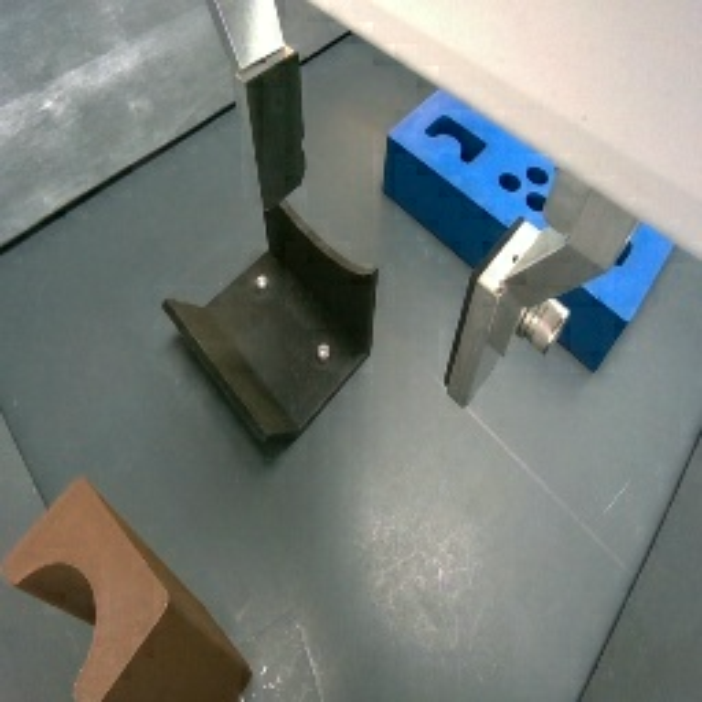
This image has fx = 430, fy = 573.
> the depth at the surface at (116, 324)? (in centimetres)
35.4 centimetres
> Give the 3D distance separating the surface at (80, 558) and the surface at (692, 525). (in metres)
0.332 metres
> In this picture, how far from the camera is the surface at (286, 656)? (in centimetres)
25.1 centimetres
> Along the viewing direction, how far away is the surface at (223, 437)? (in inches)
12.3 inches
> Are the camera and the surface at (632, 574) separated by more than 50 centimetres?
no
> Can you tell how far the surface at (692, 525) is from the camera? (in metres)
0.267 metres
